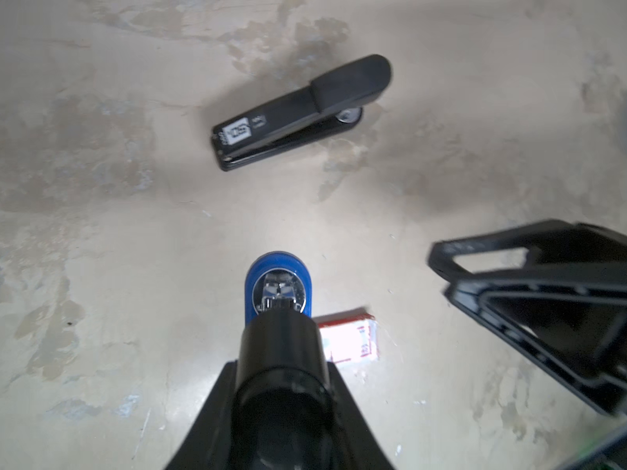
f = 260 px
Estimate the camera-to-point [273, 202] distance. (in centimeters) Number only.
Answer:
24.4
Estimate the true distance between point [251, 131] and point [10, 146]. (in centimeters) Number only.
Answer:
18.7
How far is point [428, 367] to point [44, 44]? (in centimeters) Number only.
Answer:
45.2
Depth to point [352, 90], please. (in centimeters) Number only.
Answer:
20.2
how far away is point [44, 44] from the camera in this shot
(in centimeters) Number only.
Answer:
17.7
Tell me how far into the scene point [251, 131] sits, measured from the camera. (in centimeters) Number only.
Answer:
19.7
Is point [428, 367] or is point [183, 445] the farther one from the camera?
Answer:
point [428, 367]
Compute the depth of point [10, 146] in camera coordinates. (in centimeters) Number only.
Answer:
17.0
